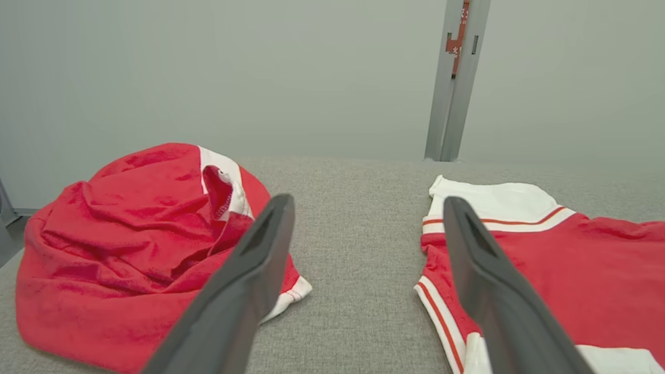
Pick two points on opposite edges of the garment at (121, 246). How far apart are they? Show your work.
Physical size ≈ 21.8 cm
Edges: (42, 350), (198, 147)
Size in pixels = √((198 - 42)² + (350 - 147)²) = 256 px
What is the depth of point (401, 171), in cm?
45.9
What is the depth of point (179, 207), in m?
0.314
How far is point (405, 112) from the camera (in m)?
0.780
